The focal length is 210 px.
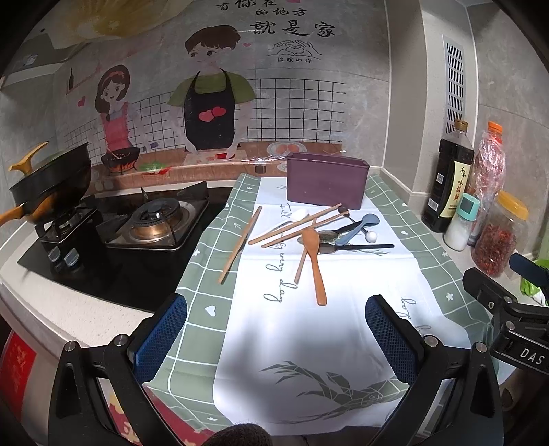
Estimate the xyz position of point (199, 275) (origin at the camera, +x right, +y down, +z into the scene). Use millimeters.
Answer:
(-107, 62, 284)

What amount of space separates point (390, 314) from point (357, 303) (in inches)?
7.50

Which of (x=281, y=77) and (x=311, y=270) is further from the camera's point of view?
(x=281, y=77)

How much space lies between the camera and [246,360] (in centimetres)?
18.9

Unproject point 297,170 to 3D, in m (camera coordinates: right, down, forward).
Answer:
(0.050, -0.137, 0.456)

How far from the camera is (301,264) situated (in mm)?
312

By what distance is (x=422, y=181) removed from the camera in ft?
1.400

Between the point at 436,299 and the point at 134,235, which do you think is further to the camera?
the point at 134,235

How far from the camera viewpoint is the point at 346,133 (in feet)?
1.834

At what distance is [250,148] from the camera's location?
59.8 centimetres

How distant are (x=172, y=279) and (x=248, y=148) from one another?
1.488 ft

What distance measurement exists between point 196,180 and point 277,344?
0.581m

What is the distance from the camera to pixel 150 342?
0.215ft

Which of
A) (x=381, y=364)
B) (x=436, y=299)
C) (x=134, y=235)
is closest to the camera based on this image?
(x=381, y=364)

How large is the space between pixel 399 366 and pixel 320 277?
227mm

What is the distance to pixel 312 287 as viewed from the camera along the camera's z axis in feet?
0.920

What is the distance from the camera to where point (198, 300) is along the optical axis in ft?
0.818

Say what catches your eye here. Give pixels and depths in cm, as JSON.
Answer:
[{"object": "orange-brown wooden spoon", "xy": [314, 256], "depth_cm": 32.1}, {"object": "purple box", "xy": [324, 182], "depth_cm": 45.4}, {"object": "green cloth", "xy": [405, 220], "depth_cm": 42.6}]
